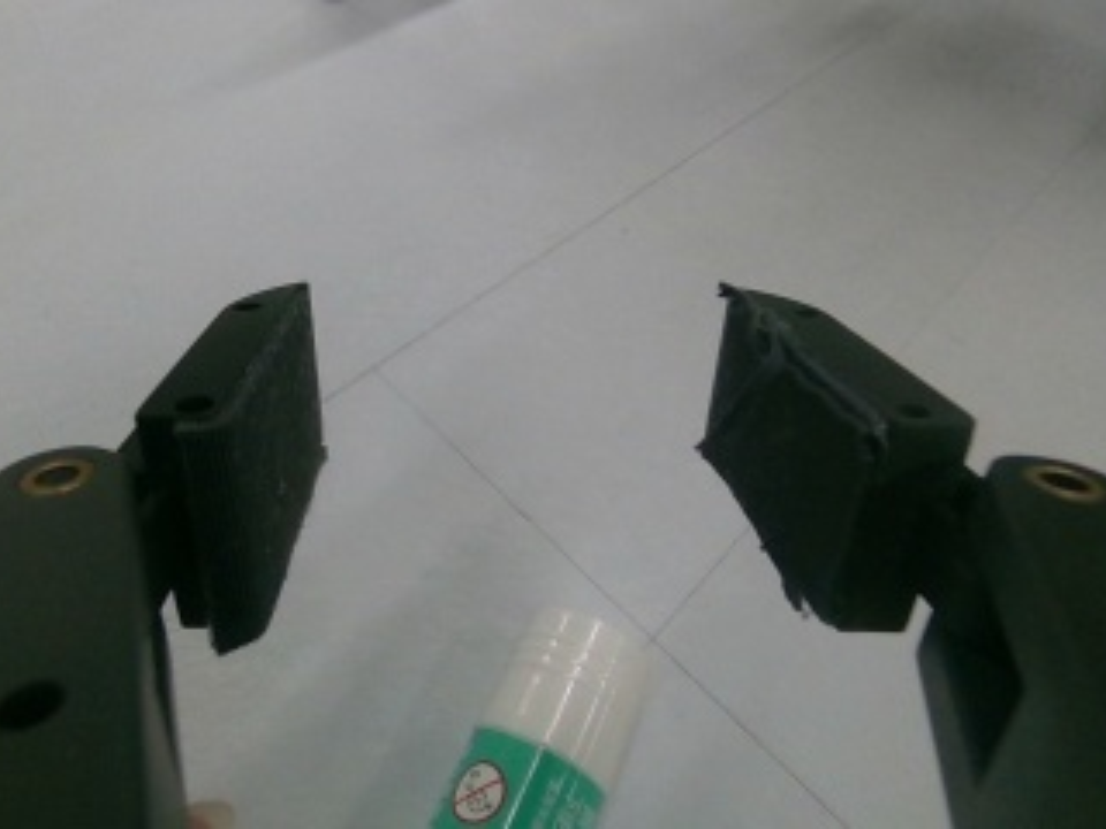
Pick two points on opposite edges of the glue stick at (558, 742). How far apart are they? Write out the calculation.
Physical span ≈ 2.4 cm
Edges: (489, 710), (617, 770)
Apparent span = √((617 - 489)² + (770 - 710)²) = 141 px
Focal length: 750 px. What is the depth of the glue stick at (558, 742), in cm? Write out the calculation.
Distance from the camera = focal length × physical span / apparent span = 750 × 2.4 / 141 = 12.8 cm
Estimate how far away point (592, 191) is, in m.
0.239
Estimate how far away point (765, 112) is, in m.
0.276
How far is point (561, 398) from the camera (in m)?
0.193
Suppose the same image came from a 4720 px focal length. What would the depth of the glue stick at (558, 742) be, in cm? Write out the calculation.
Distance from the camera = focal length × physical span / apparent span = 4720 × 2.4 / 141 = 80.3 cm
